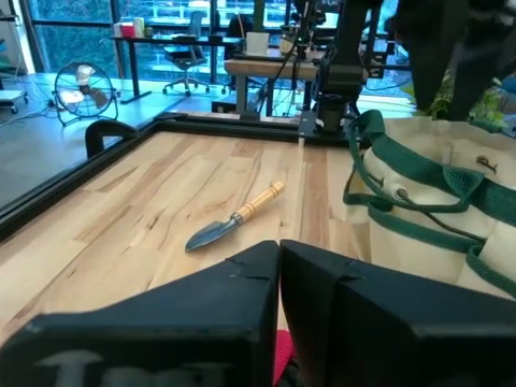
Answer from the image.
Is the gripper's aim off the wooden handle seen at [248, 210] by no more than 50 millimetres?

nope

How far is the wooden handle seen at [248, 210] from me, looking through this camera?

Depth: 440 millimetres.

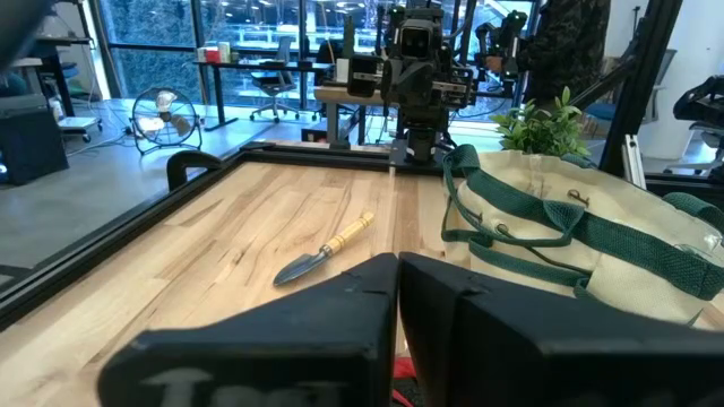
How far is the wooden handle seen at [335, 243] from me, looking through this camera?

Depth: 451 millimetres.

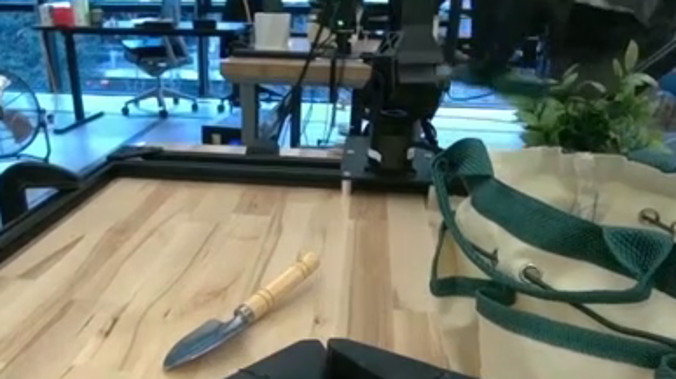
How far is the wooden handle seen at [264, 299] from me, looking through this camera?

Depth: 447 millimetres.

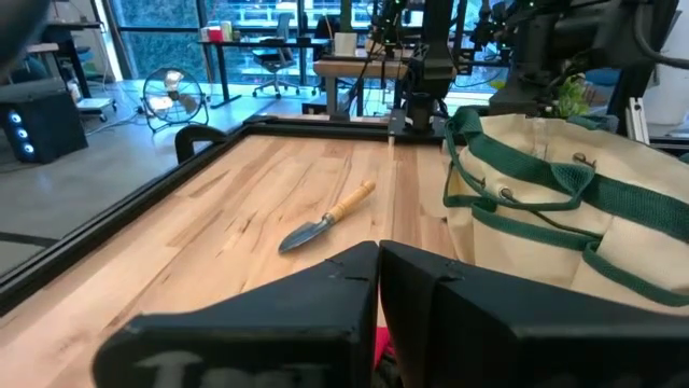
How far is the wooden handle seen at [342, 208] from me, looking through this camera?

Depth: 447 millimetres.

